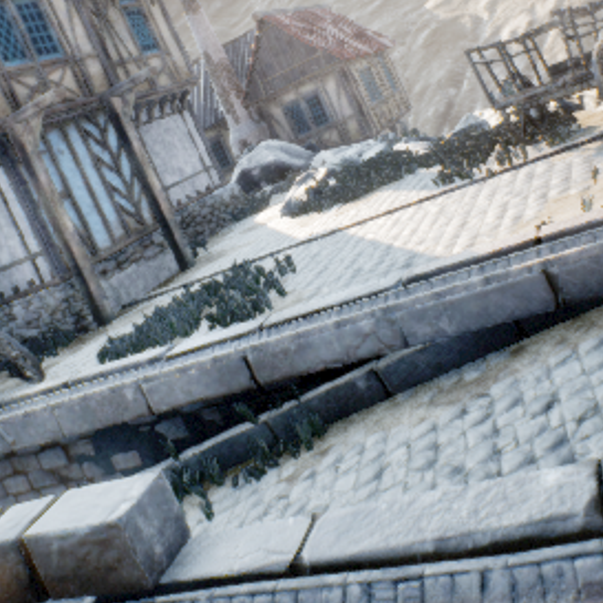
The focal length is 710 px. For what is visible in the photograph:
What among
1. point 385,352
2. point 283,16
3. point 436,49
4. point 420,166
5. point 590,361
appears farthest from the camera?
point 436,49

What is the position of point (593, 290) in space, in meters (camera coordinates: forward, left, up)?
(6.01, -2.38, 0.15)

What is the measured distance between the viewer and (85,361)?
35.6 feet

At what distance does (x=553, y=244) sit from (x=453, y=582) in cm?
383

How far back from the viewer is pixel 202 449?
27.4 feet

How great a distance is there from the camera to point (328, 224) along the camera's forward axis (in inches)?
501

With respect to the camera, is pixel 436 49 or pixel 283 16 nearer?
pixel 283 16

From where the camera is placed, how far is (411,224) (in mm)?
9791

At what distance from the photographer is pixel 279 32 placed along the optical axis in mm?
25229

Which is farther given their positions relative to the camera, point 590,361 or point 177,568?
point 590,361

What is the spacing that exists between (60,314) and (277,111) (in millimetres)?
16079

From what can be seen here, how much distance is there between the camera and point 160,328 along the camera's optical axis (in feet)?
31.5

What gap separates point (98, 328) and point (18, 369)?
239 centimetres

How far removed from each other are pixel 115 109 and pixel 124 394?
25.5 feet

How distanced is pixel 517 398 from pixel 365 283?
2.33 meters

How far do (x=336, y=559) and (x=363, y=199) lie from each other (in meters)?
10.5

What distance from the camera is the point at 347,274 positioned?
8.76 metres

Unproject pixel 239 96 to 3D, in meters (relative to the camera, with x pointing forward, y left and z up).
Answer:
(26.66, 2.45, 8.10)

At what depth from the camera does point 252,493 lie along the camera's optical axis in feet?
23.9

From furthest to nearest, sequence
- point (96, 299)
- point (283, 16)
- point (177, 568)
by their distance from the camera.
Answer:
point (283, 16) > point (96, 299) > point (177, 568)

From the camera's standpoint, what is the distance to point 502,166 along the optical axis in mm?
10400

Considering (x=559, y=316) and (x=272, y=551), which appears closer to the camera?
(x=272, y=551)

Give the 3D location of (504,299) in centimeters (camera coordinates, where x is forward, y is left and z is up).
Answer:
(632, -174, 8)
